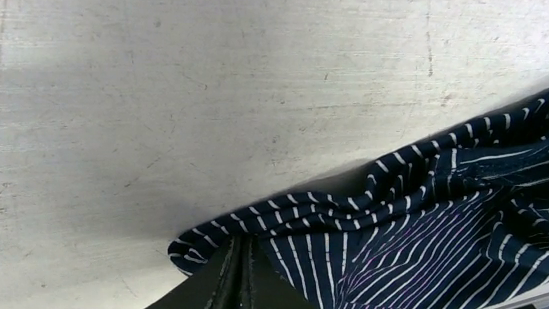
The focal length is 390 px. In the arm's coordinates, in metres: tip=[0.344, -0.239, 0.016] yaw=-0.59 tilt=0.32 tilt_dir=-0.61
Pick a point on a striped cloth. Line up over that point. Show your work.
Striped cloth: at (458, 225)
Going straight down, the gripper lands at: (242, 234)
Error right in the image ≈ 0.094 m
Error up in the image ≈ -0.014 m (measured in the arm's xy plane; from this camera angle, the point appears above the landing spot)
Image right, in the arm's axes = (cos(yaw), sin(yaw)) = (cos(-0.59), sin(-0.59)) = (0.831, -0.556)
Image up, in the arm's axes = (-sin(yaw), cos(yaw)) = (0.556, 0.831)
Move = error right · image right + error up · image up = 0.094 · (0.831, -0.556) + (-0.014) · (0.556, 0.831) = (0.070, -0.064) m
New position = tip + move = (0.344, -0.239) + (0.070, -0.064) = (0.414, -0.303) m
Distance to move = √(0.070² + (-0.064)²) = 0.095 m
Lined up before moving (within 0.02 m)? 0.095 ≥ 0.02, so no
